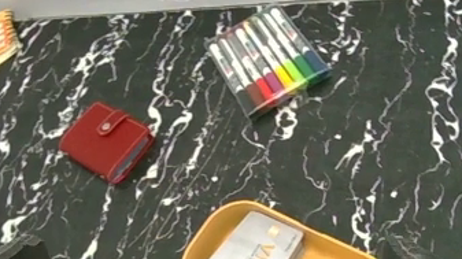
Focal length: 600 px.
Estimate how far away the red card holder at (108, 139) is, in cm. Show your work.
Actual size ≈ 7.9 cm
Edge pixels: (87, 169), (125, 113)
Apparent size = √((125 - 87)² + (169 - 113)²) = 68 px
Depth = focal length × actual size / apparent size = 600 × 7.9 / 68 = 69.7 cm
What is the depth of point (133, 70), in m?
0.78
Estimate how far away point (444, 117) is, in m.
0.58
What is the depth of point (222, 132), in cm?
66.6
